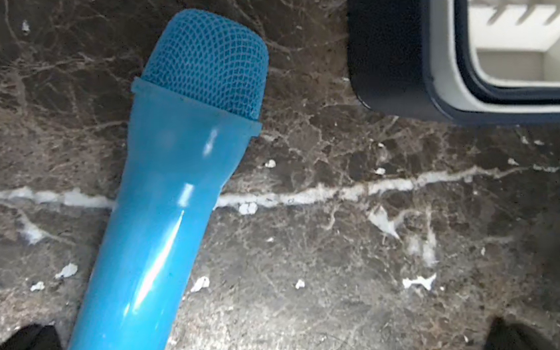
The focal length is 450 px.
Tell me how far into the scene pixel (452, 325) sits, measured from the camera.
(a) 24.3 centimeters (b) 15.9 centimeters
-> (a)
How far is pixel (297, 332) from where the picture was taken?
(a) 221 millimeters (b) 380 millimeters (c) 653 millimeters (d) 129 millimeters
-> (a)
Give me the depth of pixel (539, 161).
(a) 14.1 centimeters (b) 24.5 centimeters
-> (b)
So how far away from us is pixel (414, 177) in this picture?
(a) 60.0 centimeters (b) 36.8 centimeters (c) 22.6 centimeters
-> (c)
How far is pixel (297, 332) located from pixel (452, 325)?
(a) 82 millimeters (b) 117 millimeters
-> (a)
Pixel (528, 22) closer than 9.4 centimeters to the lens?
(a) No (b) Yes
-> (a)
